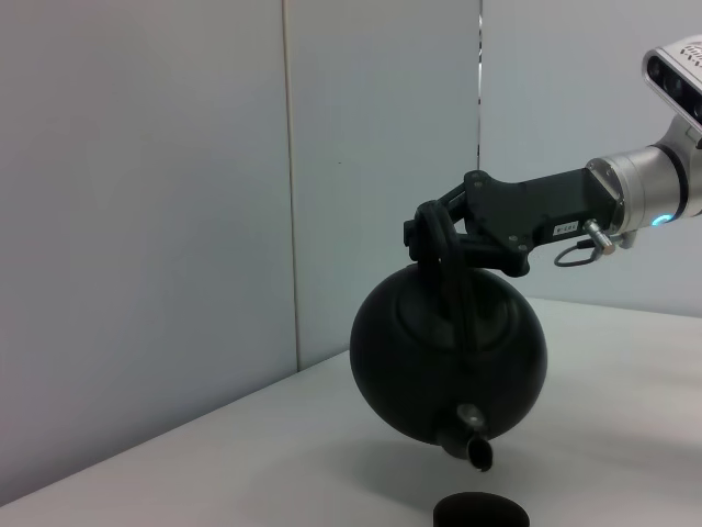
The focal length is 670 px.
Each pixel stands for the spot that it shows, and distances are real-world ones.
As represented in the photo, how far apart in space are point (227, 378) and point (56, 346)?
0.17m

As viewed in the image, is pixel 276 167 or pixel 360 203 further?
pixel 360 203

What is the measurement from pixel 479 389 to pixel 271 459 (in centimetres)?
19.0

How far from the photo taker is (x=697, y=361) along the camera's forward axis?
26.66 inches

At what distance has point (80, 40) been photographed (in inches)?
18.44

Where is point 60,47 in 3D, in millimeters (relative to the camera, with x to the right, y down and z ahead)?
(-192, -148, 458)

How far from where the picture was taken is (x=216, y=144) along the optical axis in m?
0.57

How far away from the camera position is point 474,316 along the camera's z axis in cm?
39.1

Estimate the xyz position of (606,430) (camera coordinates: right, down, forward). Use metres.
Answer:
(0.205, 0.129, 0.527)

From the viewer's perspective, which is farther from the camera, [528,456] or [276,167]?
[276,167]

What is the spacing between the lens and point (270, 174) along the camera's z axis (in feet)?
2.06

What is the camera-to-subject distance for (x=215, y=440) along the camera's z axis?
1.753 feet

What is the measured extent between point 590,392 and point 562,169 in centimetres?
39.7

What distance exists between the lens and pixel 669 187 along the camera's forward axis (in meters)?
0.44

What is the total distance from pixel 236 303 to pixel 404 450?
0.680 feet

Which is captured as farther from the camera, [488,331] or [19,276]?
[19,276]

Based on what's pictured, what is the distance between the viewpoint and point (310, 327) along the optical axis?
2.300 feet

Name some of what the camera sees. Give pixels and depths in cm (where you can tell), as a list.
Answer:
- teacup (482, 512)
- teapot (450, 356): 38.6 cm
